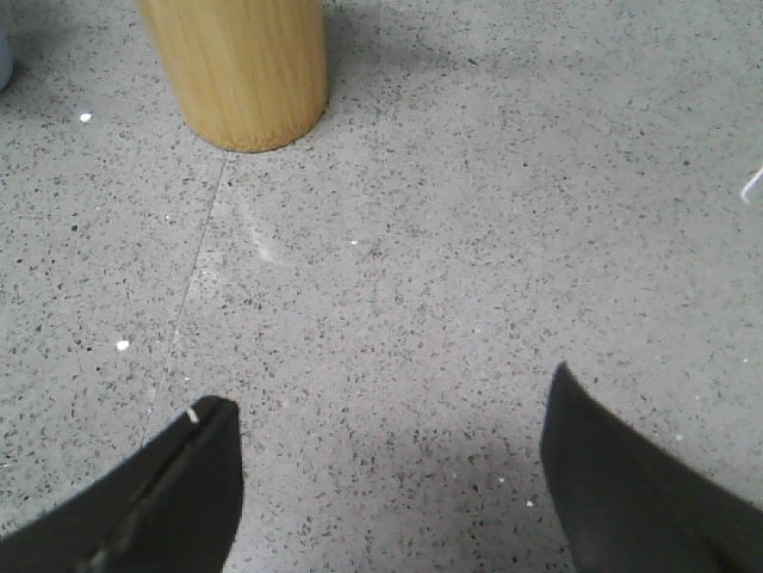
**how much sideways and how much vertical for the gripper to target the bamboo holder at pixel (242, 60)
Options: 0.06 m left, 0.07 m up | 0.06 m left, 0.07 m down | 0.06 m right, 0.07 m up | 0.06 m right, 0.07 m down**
0.06 m left, 0.07 m up

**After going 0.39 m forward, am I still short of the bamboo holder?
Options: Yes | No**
No

